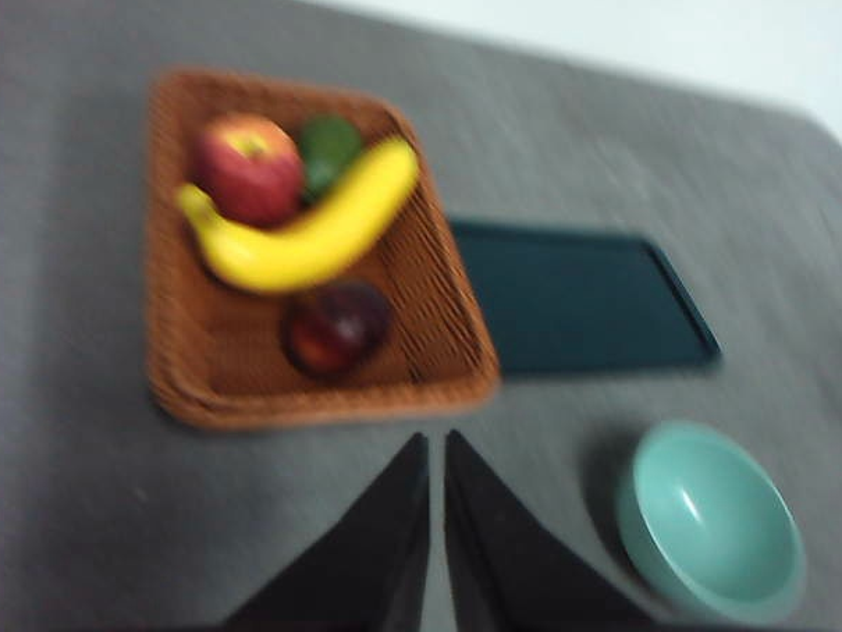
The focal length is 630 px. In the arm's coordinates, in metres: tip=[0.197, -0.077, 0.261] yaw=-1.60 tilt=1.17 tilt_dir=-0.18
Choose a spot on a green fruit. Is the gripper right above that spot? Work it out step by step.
Green fruit: pixel (331, 146)
Where the gripper would land: below the image
Gap right in the image ≈ -0.027 m
Gap up in the image ≈ 0.336 m
Image right, in the arm's axes = (cos(yaw), sin(yaw)) = (cos(-1.60), sin(-1.60)) = (-0.029, -1.000)
Image up, in the arm's axes = (-sin(yaw), cos(yaw)) = (1.000, -0.029)
Move = gap right × image right + gap up × image up = -0.027 × (-0.029, -1.000) + 0.336 × (1.000, -0.029) = (0.337, 0.017) m
Goal = tip + move = (0.197, -0.077) + (0.337, 0.017) = (0.534, -0.060) m
Length of the move = √(0.337² + 0.017²) = 0.337 m
Lined up (within 0.02 m)? 0.337 ≥ 0.02, so no
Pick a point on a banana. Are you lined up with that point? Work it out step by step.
Banana: pixel (311, 227)
Where the gripper would land: below the image
Gap right in the image ≈ -0.029 m
Gap up in the image ≈ 0.262 m
Image right, in the arm's axes = (cos(yaw), sin(yaw)) = (cos(-1.60), sin(-1.60)) = (-0.029, -1.000)
Image up, in the arm's axes = (-sin(yaw), cos(yaw)) = (1.000, -0.029)
Move = gap right × image right + gap up × image up = -0.029 × (-0.029, -1.000) + 0.262 × (1.000, -0.029) = (0.263, 0.021) m
Goal = tip + move = (0.197, -0.077) + (0.263, 0.021) = (0.460, -0.056) m
Length of the move = √(0.263² + 0.021²) = 0.264 m
Lined up (within 0.02 m)? 0.264 ≥ 0.02, so no
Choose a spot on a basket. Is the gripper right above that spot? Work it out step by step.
Basket: pixel (191, 383)
Where the gripper would land: below the image
Gap right in the image ≈ -0.069 m
Gap up in the image ≈ 0.125 m
Image right, in the arm's axes = (cos(yaw), sin(yaw)) = (cos(-1.60), sin(-1.60)) = (-0.029, -1.000)
Image up, in the arm's axes = (-sin(yaw), cos(yaw)) = (1.000, -0.029)
Move = gap right × image right + gap up × image up = -0.069 × (-0.029, -1.000) + 0.125 × (1.000, -0.029) = (0.127, 0.065) m
Goal = tip + move = (0.197, -0.077) + (0.127, 0.065) = (0.324, -0.012) m
Length of the move = √(0.127² + 0.065²) = 0.143 m
Lined up (within 0.02 m)? 0.143 ≥ 0.02, so no
